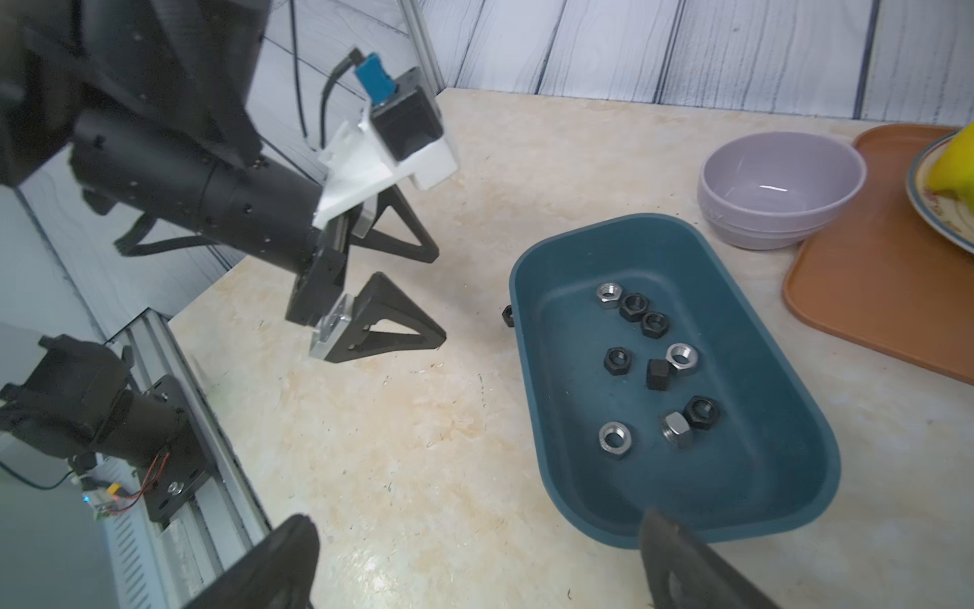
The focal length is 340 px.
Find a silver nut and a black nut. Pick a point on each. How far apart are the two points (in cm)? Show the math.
Silver nut: pixel (677, 432), depth ≈ 24.6 cm
Black nut: pixel (701, 411), depth ≈ 26.3 cm
Offset in the image plane ≈ 3.0 cm
Depth offset = 26.3 − 24.6 = 1.7 cm
Total distance = √(offset in the image plane² + depth offset²) = √(3.0² + 1.7²) = 3.4 cm
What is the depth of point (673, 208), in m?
0.39
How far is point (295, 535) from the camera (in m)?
0.08
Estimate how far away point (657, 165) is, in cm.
43.3
